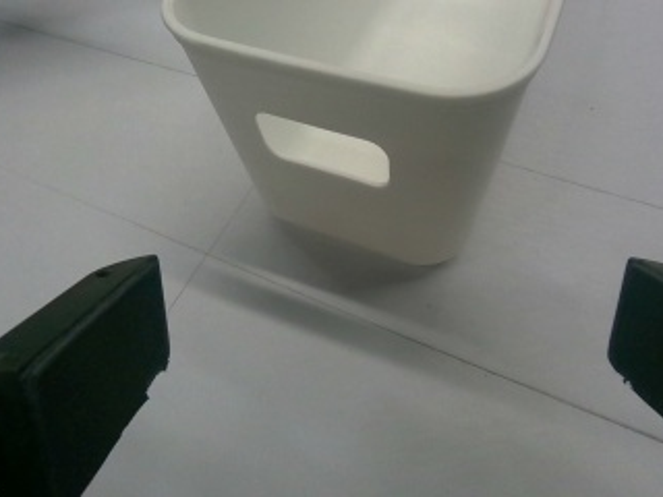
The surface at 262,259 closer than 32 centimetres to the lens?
yep
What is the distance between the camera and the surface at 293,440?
I'd estimate 15.5 centimetres.
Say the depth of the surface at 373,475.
The depth is 14.7 centimetres.
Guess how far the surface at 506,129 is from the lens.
About 11.2 centimetres from the camera.
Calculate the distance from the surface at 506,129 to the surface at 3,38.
About 32.4 centimetres, straight-line.
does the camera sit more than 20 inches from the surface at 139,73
nope
